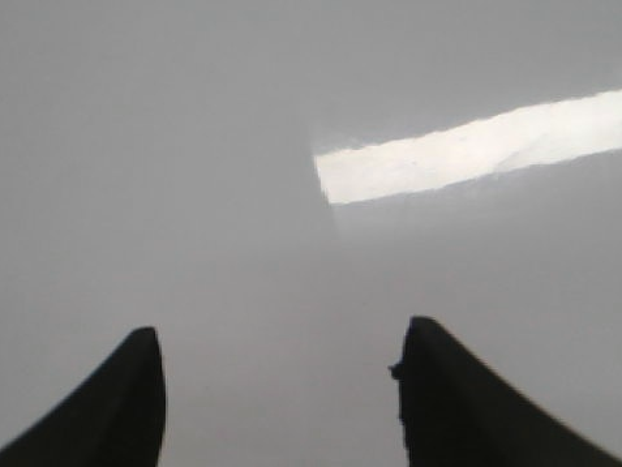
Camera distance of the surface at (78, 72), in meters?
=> 0.346m
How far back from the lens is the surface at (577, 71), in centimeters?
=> 28.7cm
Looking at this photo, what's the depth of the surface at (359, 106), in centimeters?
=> 30.4cm
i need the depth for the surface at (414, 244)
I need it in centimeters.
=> 28.6cm
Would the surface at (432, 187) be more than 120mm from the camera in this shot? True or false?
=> true
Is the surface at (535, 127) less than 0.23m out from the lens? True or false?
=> false
